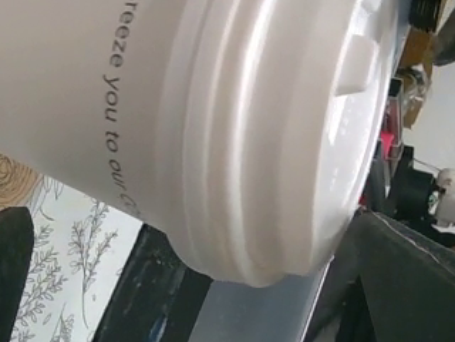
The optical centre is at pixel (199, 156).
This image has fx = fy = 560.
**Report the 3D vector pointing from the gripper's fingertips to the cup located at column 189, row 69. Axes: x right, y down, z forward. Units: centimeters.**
(0.0, -3.3, -5.2)

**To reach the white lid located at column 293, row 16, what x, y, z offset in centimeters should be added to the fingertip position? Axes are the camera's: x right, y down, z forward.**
(1.7, -4.1, -5.6)

